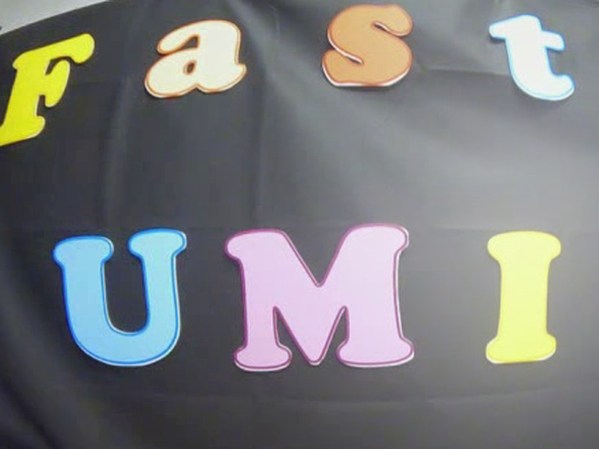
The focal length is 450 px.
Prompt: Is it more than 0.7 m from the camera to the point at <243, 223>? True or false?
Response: True.

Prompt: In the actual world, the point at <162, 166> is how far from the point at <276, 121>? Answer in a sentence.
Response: It's about 0.275 m.

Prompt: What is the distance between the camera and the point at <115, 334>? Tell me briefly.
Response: 0.899 m.

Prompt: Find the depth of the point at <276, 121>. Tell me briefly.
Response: Roughly 0.950 m.

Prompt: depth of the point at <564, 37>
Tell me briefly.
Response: About 0.955 m from the camera.

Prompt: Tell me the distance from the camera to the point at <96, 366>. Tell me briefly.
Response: Looks like 0.904 m.

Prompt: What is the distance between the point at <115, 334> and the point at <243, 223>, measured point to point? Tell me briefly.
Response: approx 0.400 m

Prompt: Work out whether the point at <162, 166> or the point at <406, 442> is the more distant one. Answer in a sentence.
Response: The point at <162, 166> is deeper.

